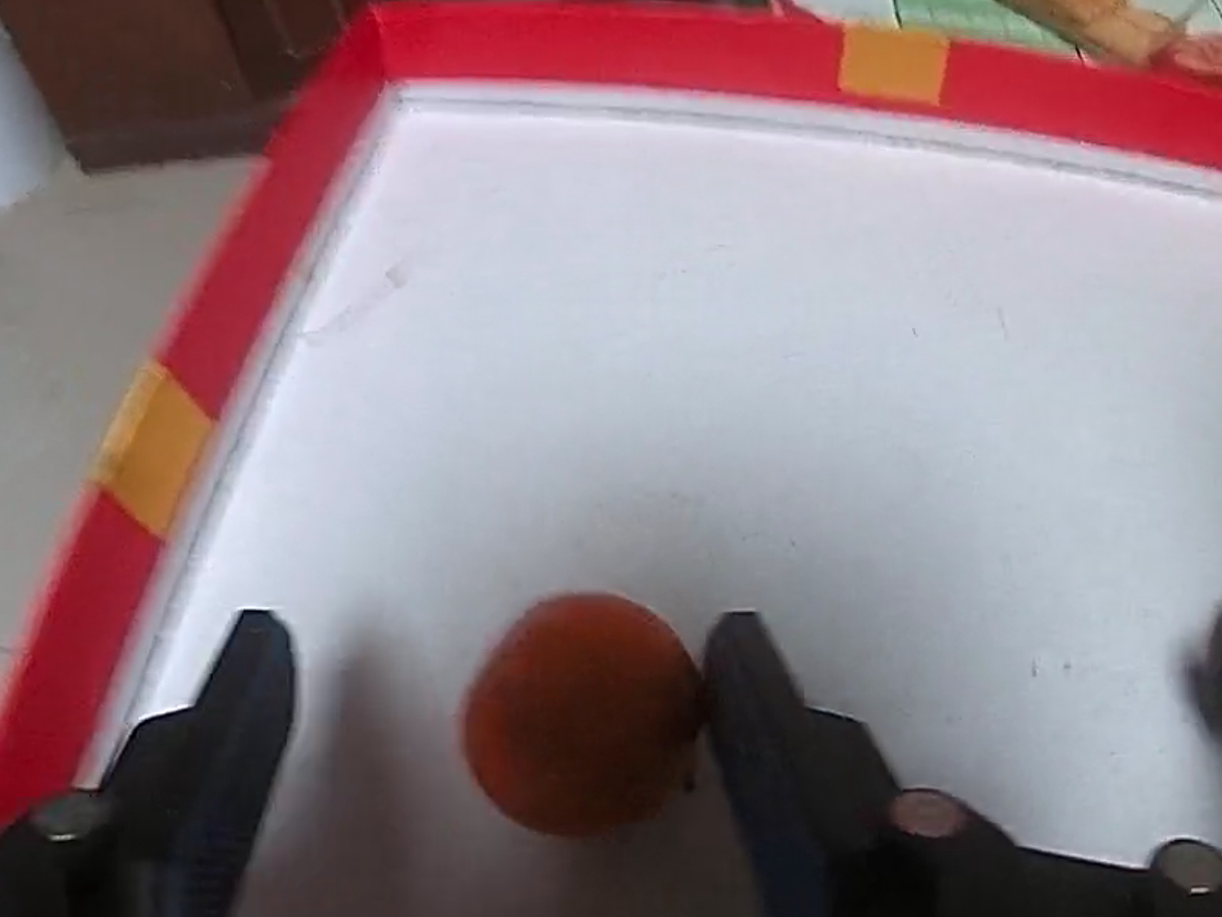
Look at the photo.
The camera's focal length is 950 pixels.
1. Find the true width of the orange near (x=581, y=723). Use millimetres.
About 32 mm
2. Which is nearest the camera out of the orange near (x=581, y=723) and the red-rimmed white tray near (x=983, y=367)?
The orange
